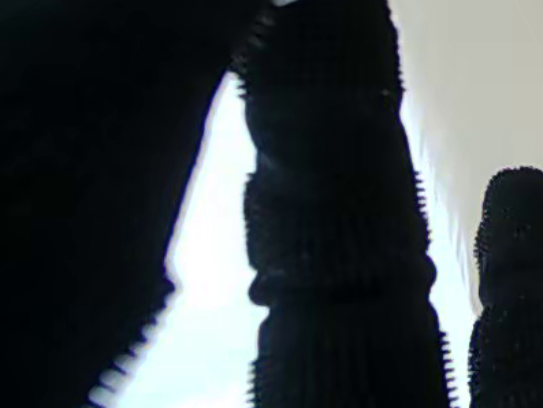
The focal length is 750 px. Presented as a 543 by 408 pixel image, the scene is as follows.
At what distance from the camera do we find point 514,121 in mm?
507

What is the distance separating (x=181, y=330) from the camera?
23.80 inches

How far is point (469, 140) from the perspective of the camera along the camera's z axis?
0.520 metres

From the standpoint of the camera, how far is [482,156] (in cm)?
51.2
